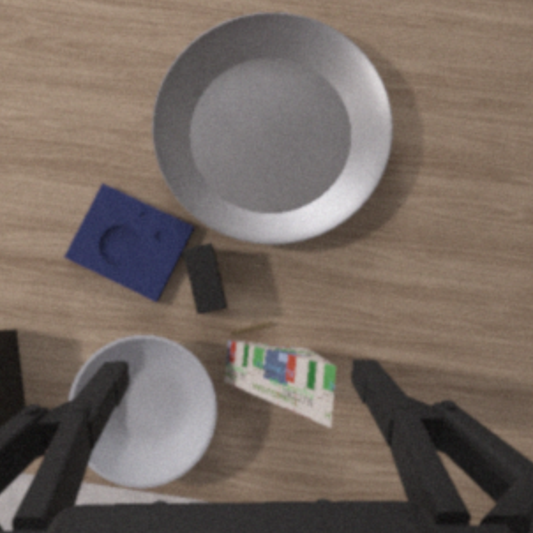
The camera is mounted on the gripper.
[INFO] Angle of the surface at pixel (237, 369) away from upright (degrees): 31 deg
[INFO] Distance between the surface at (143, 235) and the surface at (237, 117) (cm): 15.8 centimetres
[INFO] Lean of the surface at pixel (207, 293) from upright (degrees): 90 deg
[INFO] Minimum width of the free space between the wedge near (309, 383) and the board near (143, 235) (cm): 8.2 centimetres
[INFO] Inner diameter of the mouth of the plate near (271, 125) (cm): 23.6 centimetres
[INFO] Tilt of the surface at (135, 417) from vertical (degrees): 90 deg
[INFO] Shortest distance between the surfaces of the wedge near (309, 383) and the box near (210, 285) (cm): 3.2 centimetres
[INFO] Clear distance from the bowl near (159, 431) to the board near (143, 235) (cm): 3.8 centimetres
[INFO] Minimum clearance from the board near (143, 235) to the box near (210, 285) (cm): 0.6 centimetres
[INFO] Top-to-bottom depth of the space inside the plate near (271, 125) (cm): 2.2 centimetres
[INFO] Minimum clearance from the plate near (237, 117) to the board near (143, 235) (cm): 1.6 centimetres
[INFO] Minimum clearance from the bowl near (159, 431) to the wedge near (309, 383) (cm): 2.3 centimetres
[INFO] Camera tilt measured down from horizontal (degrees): 83 deg
